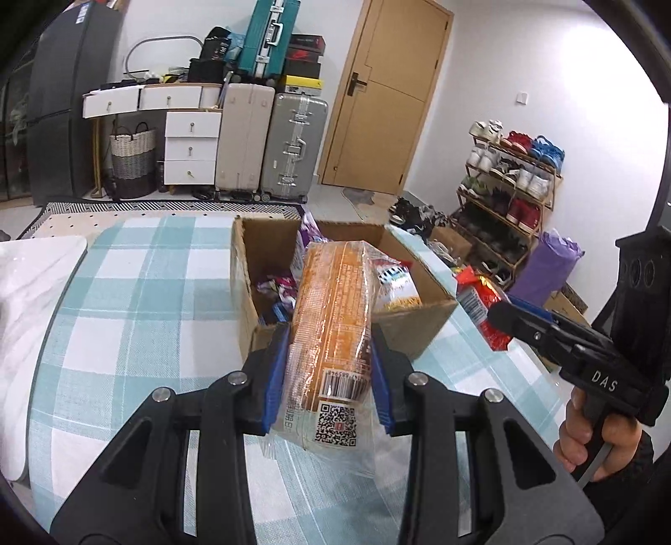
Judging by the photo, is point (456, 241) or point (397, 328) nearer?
point (397, 328)

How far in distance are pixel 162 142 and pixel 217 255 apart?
1.97 m

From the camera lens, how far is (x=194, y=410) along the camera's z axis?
0.201 feet

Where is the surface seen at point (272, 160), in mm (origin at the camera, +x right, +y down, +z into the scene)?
(-442, -831, 1960)

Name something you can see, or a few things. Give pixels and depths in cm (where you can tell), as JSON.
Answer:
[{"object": "open cardboard box", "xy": [419, 330], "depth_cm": 29.0}, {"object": "shoe rack", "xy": [508, 188], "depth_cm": 176.8}, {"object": "white slab", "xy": [25, 335]}, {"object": "Oreo pack", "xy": [482, 305]}]

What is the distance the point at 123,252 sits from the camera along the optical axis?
15.21 inches

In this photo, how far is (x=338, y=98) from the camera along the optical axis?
2338mm

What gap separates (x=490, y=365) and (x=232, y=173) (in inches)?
81.02

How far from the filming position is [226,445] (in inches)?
1.84

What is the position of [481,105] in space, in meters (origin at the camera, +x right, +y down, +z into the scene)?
(1.698, -1.732, 2.073)

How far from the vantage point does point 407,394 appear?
70 mm

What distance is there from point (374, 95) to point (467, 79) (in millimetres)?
1222

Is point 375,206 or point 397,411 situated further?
point 375,206

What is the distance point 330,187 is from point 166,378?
284.9cm

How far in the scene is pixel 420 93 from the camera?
257.6 cm

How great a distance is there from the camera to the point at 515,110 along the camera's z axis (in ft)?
5.54

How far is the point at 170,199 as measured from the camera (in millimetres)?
1787

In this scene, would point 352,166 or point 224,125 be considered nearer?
point 224,125
